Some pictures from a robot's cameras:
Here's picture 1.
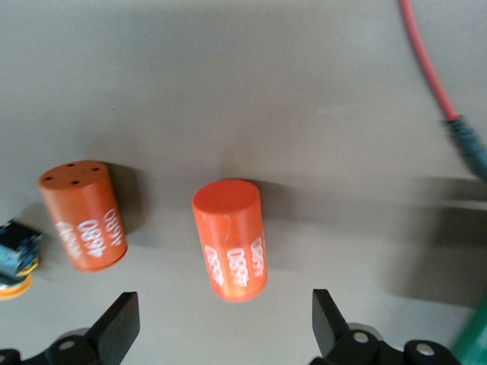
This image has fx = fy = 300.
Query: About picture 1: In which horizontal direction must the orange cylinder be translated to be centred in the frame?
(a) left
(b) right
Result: (b)
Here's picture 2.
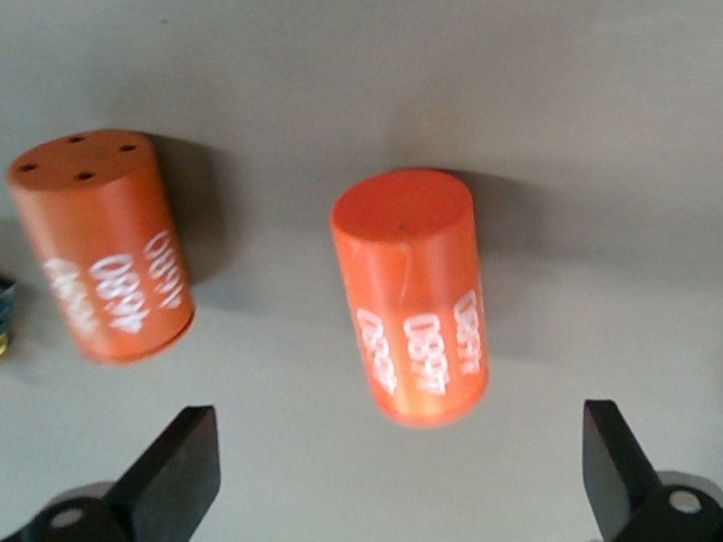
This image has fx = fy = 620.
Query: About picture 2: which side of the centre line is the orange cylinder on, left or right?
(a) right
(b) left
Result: (b)
